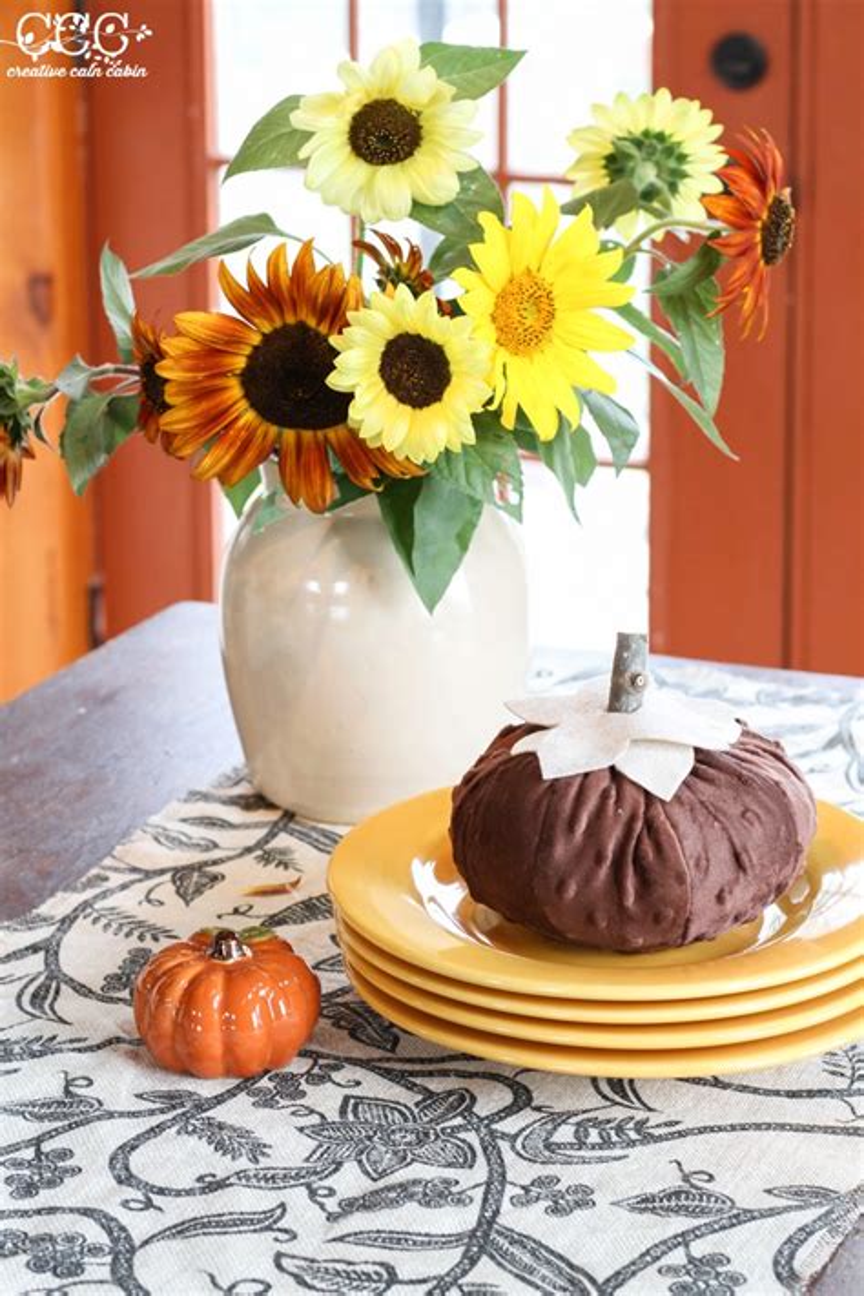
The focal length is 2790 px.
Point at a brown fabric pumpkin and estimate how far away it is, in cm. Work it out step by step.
Position in the image: (633, 844)
Edges: (454, 848), (812, 837)
Span in pixels = √((812 - 454)² + (848 - 837)²) = 358 px
Physical span ≈ 16.5 cm
Depth = focal length · physical span / span in pixels = 2790 · 16.5 / 358 = 128.6 cm
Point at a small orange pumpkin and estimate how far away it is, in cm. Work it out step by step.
Position in the image: (226, 1003)
Edges: (135, 1014), (319, 992)
Span in pixels = √((319 - 135)² + (1014 - 992)²) = 185 px
Physical span ≈ 8.7 cm
Depth = focal length · physical span / span in pixels = 2790 · 8.7 / 185 = 131.2 cm
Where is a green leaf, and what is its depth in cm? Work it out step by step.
Position in the image: (216, 245)
Edges: (133, 277), (274, 221)
Span in pixels = √((274 - 133)² + (277 - 221)²) = 152 px
Physical span ≈ 8.4 cm
Depth = focal length · physical span / span in pixels = 2790 · 8.4 / 152 = 154.2 cm
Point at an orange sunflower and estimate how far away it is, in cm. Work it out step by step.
Position in the image: (270, 381)
Edges: (248, 263), (296, 504)
Span in pixels = √((296 - 248)² + (504 - 263)²) = 246 px
Physical span ≈ 12.9 cm
Depth = focal length · physical span / span in pixels = 2790 · 12.9 / 246 = 146.3 cm
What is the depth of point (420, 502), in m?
1.54
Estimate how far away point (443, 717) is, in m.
1.61
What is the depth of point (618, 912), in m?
1.28
